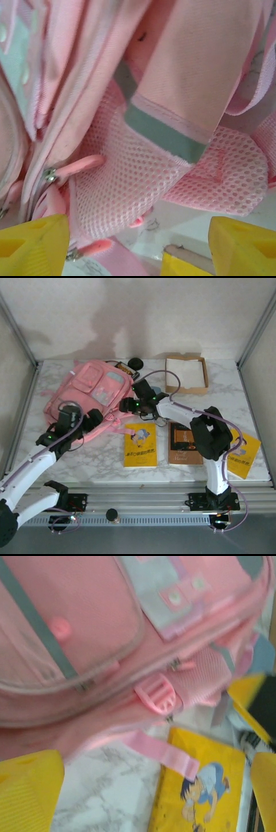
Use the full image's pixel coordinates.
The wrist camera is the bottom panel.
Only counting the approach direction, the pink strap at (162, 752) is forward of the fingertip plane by 5 in.
